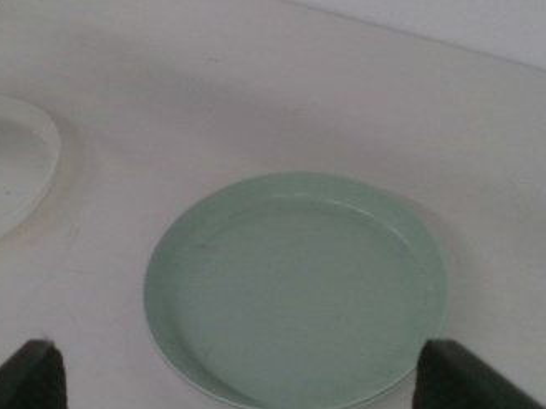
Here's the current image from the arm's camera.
teleop check: sideways distance from claw to the green bowl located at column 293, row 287 (m)? Right: 0.050 meters.
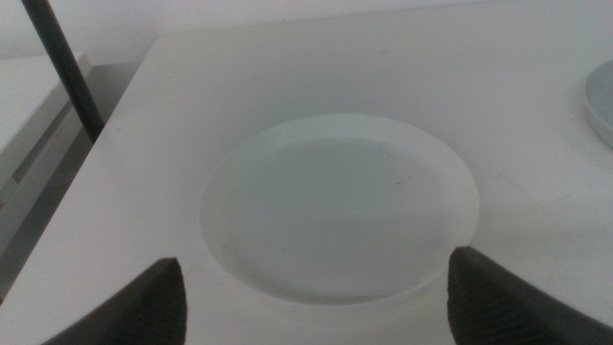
teleop check: sideways distance from claw to the white bowl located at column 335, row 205 (m)? Right: 0.017 meters.
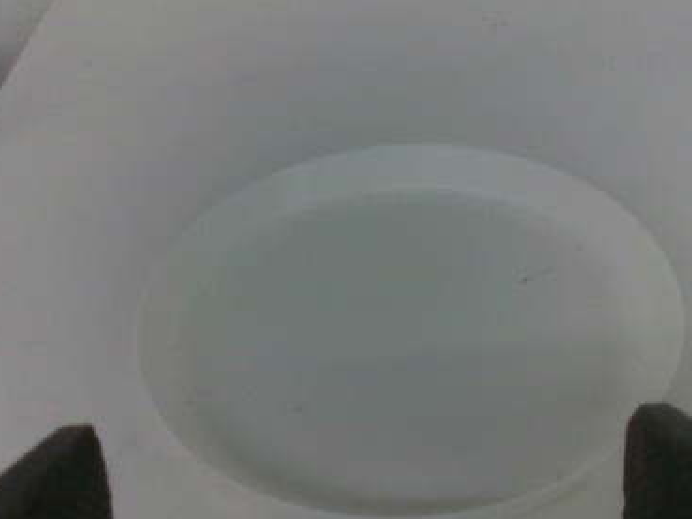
teleop check: sideways distance from claw to the white bowl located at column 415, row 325 (m)? Right: 0.021 meters.
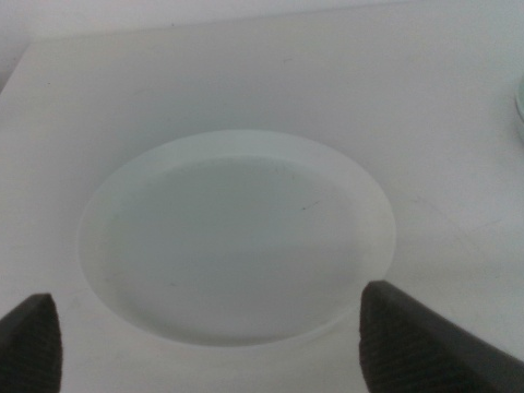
teleop check: sideways distance from claw to the white bowl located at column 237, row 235 (m)? Right: 0.021 meters.
